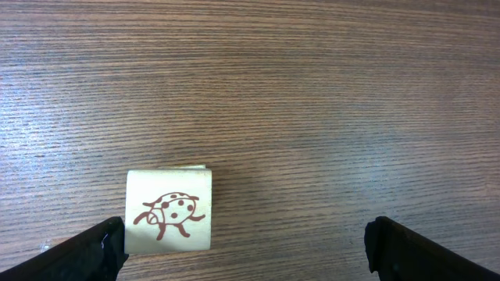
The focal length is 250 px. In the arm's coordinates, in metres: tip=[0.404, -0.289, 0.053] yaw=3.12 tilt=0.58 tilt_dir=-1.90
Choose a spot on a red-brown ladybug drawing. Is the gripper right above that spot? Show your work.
Red-brown ladybug drawing: at (169, 221)
Spot straight below the gripper: (228, 205)
Error right in the picture ≈ -0.029 m
Error up in the picture ≈ 0.004 m
Picture right, in the arm's axes = (cos(yaw), sin(yaw)) = (cos(3.12), sin(3.12)) = (-1.000, 0.022)
Picture up, in the arm's axes = (-sin(yaw), cos(yaw)) = (-0.022, -1.000)
Move = error right * picture right + error up * picture up = -0.029 * (-1.000, 0.022) + 0.004 * (-0.022, -1.000) = (0.029, -0.005) m
New position = tip + move = (0.404, -0.289) + (0.029, -0.005) = (0.433, -0.294) m
Distance to move = sqrt(0.029^2 + (-0.005)^2) = 0.029 m
Lined up (within 0.02 m)? 0.029 >= 0.02, so no
